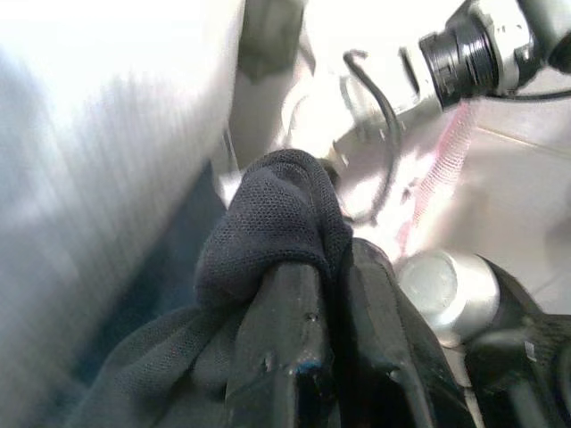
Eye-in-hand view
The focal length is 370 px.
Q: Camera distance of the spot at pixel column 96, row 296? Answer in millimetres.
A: 197 millimetres.
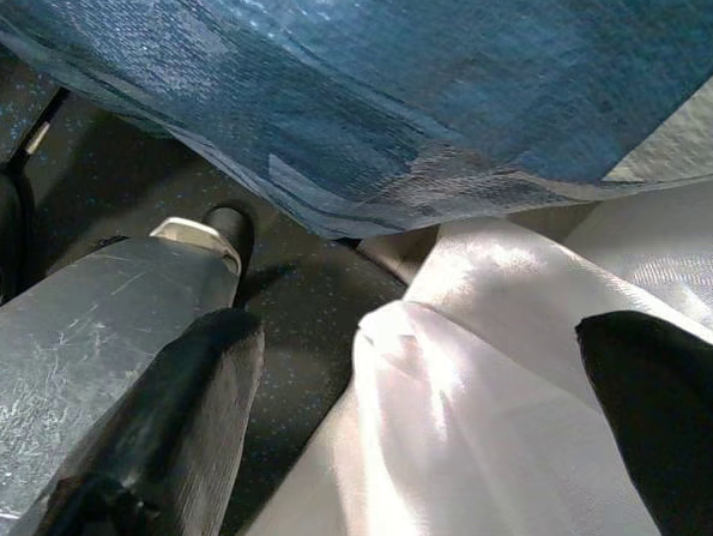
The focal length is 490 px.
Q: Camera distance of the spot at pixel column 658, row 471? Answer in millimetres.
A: 78 millimetres.
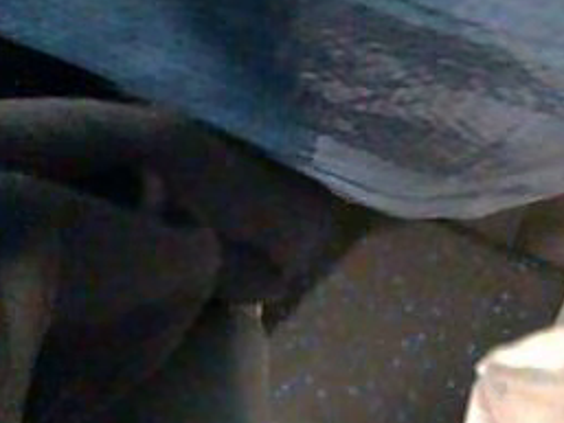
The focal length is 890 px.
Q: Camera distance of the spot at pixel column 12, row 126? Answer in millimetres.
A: 123 millimetres.
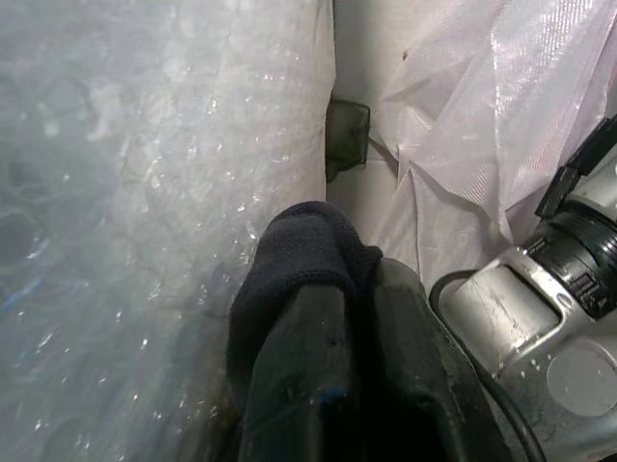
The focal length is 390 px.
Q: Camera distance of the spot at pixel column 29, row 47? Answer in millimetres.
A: 61 millimetres.
